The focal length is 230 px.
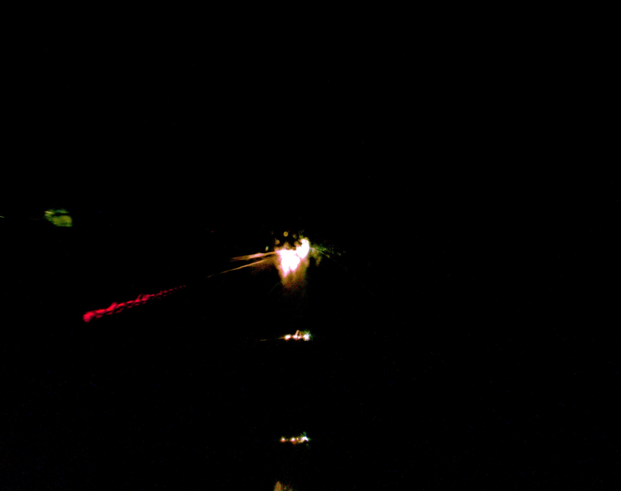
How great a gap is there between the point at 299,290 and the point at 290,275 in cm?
409

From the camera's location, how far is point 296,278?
35.0 feet

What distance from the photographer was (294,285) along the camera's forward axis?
898cm

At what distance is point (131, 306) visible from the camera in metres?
2.84

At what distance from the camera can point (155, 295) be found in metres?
3.29

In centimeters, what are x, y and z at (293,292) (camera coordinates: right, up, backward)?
(-69, -158, -764)

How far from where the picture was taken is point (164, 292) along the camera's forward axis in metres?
3.47

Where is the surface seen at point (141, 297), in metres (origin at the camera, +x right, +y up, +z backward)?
(-2.28, -0.69, -3.05)

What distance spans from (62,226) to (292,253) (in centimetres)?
2739

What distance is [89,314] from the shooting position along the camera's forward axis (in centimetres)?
234

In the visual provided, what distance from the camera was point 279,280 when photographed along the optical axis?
1023 centimetres

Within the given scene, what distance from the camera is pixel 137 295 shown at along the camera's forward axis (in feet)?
9.91

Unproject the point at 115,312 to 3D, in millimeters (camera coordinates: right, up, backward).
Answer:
(-2258, -765, -2629)

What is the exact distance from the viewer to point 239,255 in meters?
19.9
